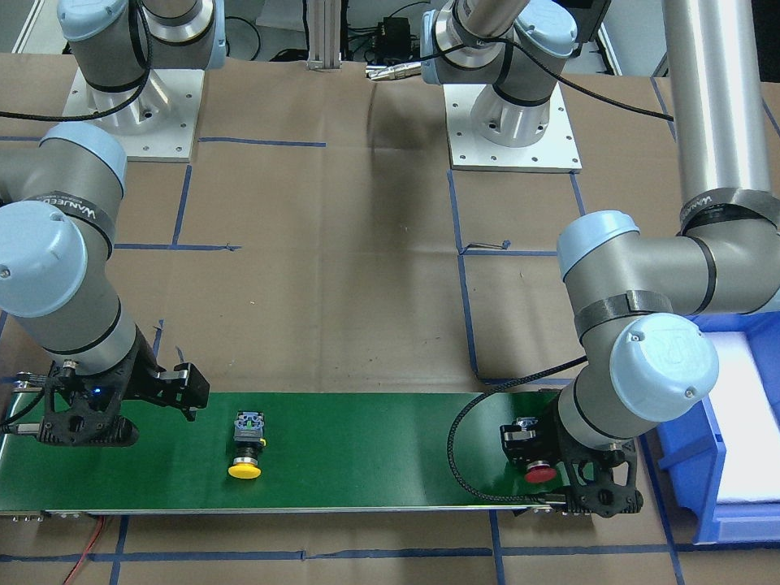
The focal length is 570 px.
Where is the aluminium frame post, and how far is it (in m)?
(324, 17), 1.088 m
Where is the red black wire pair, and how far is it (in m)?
(101, 521), 0.734 m
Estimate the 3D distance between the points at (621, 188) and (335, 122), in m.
0.569
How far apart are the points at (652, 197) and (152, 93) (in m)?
0.949
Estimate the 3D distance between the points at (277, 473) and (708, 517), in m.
0.548
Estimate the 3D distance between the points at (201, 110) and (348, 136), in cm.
29.7
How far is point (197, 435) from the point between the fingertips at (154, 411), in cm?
8.6
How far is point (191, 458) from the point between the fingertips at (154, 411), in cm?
9.0
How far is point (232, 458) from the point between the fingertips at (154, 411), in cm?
11.7
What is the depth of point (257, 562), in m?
0.728
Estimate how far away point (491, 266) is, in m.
0.980
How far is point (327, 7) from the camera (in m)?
1.073
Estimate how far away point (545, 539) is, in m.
0.758
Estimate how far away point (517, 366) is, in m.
0.886
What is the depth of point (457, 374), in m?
0.869
